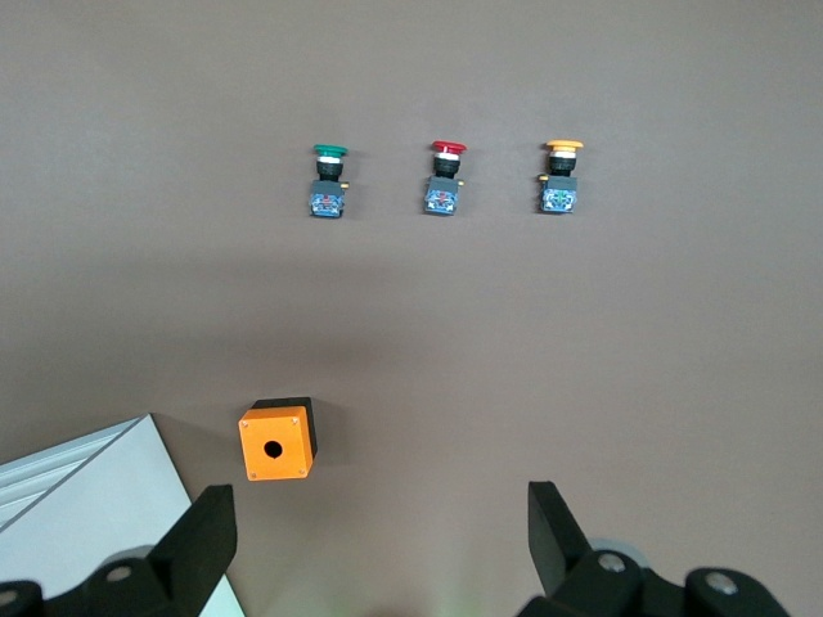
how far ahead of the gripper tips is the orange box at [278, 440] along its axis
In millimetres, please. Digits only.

401

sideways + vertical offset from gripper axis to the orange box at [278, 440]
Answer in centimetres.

left: 14.4, down: 13.8

